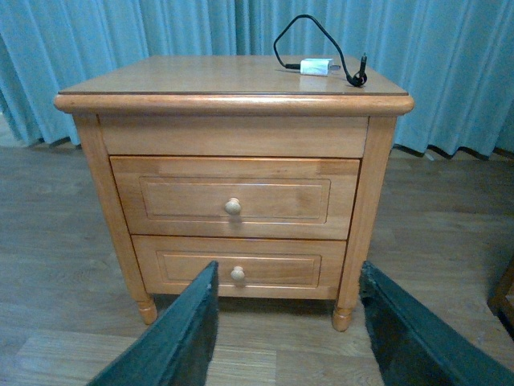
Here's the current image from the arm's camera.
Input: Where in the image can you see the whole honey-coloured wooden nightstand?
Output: x=234, y=96
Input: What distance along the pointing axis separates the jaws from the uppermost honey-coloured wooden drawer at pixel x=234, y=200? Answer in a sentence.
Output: Along the gripper's pointing direction, the uppermost honey-coloured wooden drawer at pixel x=234, y=200 lies ahead of the fingertips by 353 millimetres.
